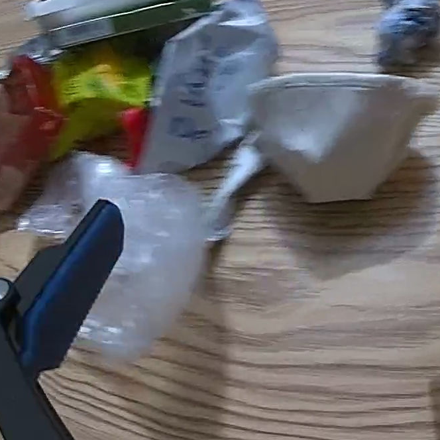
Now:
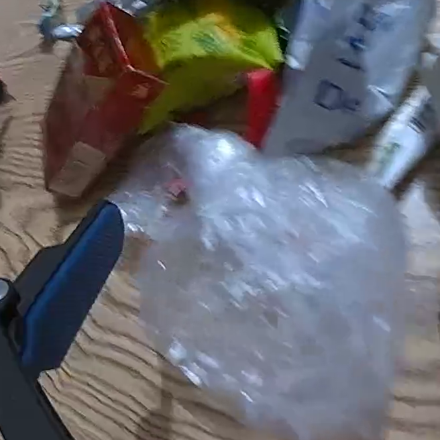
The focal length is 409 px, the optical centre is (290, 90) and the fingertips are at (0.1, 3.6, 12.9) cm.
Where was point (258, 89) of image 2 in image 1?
[132, 124]
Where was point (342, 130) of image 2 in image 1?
[197, 155]
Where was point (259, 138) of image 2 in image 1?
[135, 162]
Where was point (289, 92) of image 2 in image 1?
[153, 126]
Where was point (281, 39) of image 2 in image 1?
[152, 83]
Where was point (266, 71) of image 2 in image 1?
[139, 110]
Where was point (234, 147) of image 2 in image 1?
[113, 169]
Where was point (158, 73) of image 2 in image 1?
[62, 112]
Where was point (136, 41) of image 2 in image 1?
[46, 86]
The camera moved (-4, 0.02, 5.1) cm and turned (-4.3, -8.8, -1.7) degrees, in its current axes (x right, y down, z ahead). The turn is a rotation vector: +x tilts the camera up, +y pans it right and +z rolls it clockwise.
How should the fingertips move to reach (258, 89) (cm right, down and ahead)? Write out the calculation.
Same point in image 1: (132, 124)
Lens distortion: too large to triangulate
Depth by eye: about 17.1 cm
Right of the camera = (x - centre x) * depth / focal length = (258 - 290) * 17.1 / 409 = -1.3 cm
Down from the camera = (y - centre y) * depth / focal length = (89 - 90) * 17.1 / 409 = 0.0 cm
From the fingertips = (right, down, depth) - fingertips = (-1.3, 0.0, 17.1) - (0.1, 3.6, 12.9) = (-1.4, -3.6, 4.2) cm
Between the fingers? no
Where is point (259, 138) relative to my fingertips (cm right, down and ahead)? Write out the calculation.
Same point in image 1: (135, 162)
Lens distortion: too large to triangulate
Depth by eye: about 18.4 cm
Right of the camera = (x - centre x) * depth / focal length = (259 - 290) * 18.4 / 409 = -1.4 cm
Down from the camera = (y - centre y) * depth / focal length = (138 - 90) * 18.4 / 409 = 2.2 cm
From the fingertips = (right, down, depth) - fingertips = (-1.4, 2.2, 18.4) - (0.1, 3.6, 12.9) = (-1.5, -1.4, 5.5) cm
Between the fingers? no
